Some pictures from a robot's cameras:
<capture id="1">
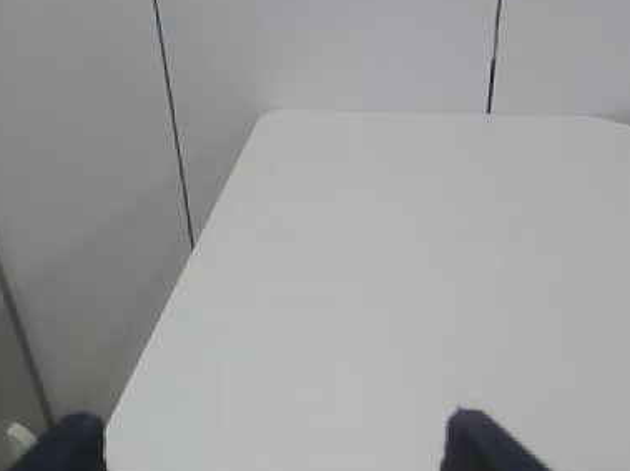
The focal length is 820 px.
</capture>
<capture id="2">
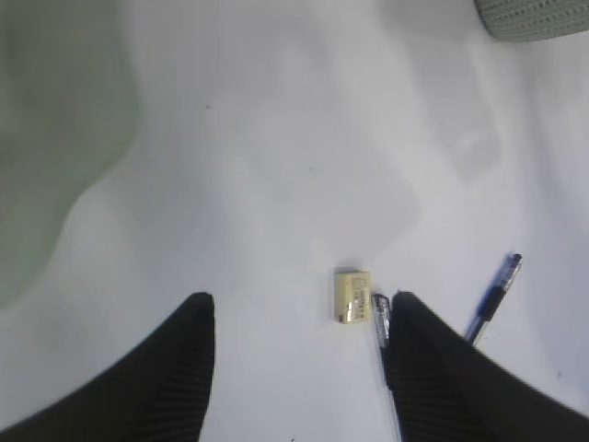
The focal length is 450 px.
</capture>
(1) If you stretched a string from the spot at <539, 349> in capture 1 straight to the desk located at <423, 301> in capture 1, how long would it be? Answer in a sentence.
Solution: A straight line from the spot at <539, 349> in capture 1 to the desk located at <423, 301> in capture 1 would be 10.6 centimetres long.
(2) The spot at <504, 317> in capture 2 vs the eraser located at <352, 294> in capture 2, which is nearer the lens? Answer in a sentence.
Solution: Of the eraser located at <352, 294> in capture 2 and the spot at <504, 317> in capture 2, the one nearer the lens is the eraser located at <352, 294> in capture 2.
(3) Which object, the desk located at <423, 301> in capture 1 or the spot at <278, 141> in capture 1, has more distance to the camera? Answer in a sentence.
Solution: For the desk located at <423, 301> in capture 1 versus the spot at <278, 141> in capture 1, the deeper object is the spot at <278, 141> in capture 1.
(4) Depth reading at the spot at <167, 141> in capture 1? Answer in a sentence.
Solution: The spot at <167, 141> in capture 1 has a depth from the camera of 111.2 centimetres.
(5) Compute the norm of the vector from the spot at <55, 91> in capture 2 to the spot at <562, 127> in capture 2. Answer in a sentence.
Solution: From the spot at <55, 91> in capture 2 to the spot at <562, 127> in capture 2 it is 46.2 centimetres.
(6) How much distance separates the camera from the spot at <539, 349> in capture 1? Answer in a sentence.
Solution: By my estimate, the spot at <539, 349> in capture 1 is 66.0 centimetres from the camera.
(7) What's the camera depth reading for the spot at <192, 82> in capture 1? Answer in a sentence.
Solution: The spot at <192, 82> in capture 1 lies at roughly 105.7 centimetres from the camera.
